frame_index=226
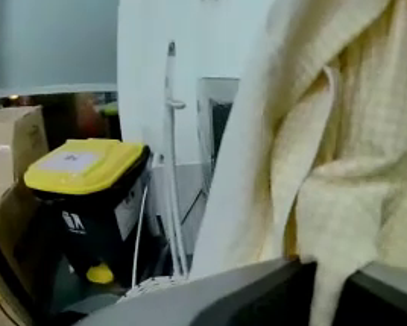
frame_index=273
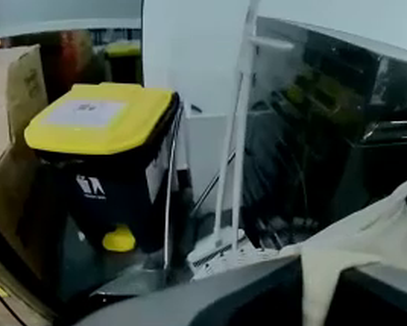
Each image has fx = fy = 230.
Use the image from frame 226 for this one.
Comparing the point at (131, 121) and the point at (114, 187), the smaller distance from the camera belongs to the point at (114, 187).
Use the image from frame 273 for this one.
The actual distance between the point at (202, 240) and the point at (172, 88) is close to 578 mm.
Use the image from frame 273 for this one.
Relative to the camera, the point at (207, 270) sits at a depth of 487 mm.
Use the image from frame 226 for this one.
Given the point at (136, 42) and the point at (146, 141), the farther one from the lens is the point at (146, 141).
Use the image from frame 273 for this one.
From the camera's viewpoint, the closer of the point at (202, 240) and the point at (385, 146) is the point at (385, 146).
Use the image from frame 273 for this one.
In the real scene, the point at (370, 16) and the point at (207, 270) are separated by 1271 mm, point to point.
